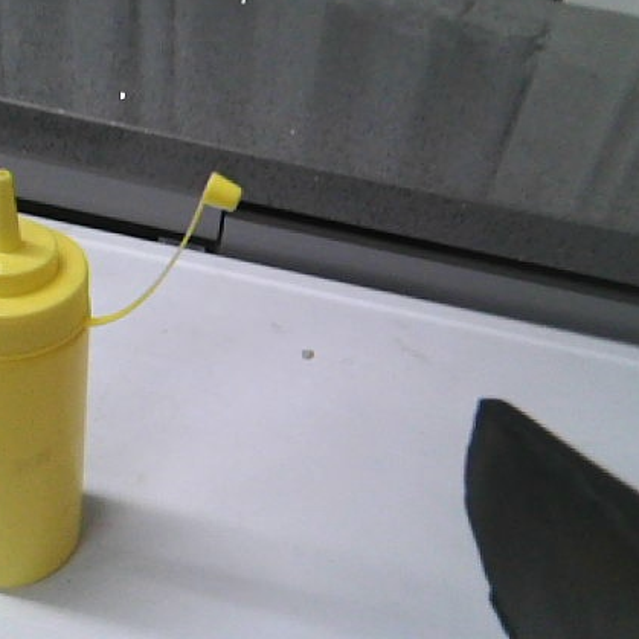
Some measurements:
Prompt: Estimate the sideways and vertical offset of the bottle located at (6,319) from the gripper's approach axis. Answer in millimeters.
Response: 79 millimeters left, then 42 millimeters down

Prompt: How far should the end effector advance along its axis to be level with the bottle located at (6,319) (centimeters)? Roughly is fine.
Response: roughly 14 centimeters

